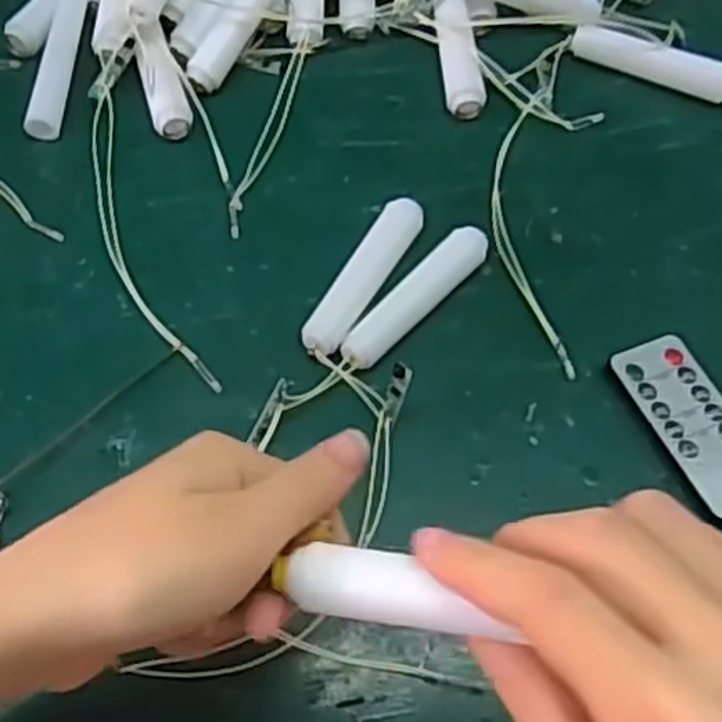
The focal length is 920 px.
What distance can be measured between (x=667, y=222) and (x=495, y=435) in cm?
15.9

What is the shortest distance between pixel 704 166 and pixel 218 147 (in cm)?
25.6

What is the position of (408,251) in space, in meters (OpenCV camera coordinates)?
(0.021, -0.051, 0.431)

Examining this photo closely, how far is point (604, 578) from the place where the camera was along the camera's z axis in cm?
21.2

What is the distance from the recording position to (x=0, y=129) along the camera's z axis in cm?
44.8

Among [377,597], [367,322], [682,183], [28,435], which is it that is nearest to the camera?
[377,597]

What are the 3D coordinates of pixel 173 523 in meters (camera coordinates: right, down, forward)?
(-0.050, 0.043, 0.240)

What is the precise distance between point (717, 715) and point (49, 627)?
0.148 meters

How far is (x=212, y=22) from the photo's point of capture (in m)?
0.476

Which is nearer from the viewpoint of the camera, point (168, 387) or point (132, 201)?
point (168, 387)

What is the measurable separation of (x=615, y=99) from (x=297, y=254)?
0.210 meters

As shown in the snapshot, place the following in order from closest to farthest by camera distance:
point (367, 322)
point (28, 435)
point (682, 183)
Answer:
1. point (28, 435)
2. point (367, 322)
3. point (682, 183)

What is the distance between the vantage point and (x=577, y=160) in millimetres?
494

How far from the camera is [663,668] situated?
0.194 meters

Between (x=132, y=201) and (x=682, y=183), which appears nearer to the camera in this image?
(x=132, y=201)

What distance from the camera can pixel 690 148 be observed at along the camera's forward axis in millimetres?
512

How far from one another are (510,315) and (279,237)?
0.376 feet

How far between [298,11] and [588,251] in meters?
0.200

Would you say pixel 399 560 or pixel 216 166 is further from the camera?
pixel 216 166

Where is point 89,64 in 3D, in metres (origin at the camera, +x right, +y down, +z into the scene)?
(-0.141, -0.154, 0.466)

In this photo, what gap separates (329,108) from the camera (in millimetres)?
488

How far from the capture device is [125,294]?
412mm

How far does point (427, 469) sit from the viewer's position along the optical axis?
38.9 cm
